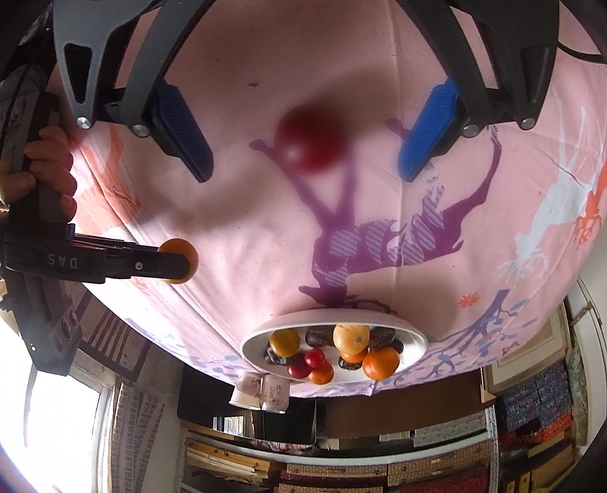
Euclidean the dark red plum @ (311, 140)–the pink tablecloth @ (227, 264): 15.7 centimetres
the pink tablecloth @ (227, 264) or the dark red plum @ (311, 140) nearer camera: the dark red plum
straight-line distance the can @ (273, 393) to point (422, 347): 34.1 centimetres
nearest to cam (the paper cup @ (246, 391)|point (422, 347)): point (422, 347)
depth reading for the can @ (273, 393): 42.9 centimetres
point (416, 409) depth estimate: 83.7 centimetres
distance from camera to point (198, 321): 30.5 centimetres
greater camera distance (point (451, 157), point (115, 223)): point (115, 223)
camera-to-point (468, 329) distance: 29.1 centimetres
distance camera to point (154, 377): 109.9 centimetres
